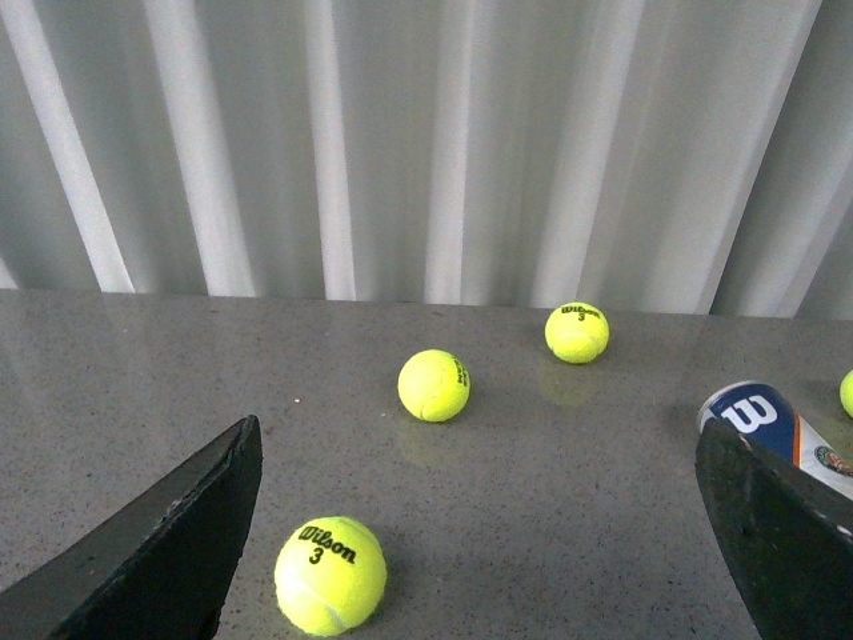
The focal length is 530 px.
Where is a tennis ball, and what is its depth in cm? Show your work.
Pixel: (433, 386)
Opposite edges: (408, 360), (459, 411)
Size in the image = sqrt((459 - 408)**2 + (411 - 360)**2) = 72 px
True size ~ 6.6 cm
Depth = focal length * true size / size in the image = 530 * 6.6 / 72 = 48.6 cm
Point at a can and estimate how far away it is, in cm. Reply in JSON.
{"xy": [753, 407], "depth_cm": 40.4}
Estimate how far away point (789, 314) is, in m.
0.73
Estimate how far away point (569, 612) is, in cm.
35.3
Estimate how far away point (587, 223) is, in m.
0.64
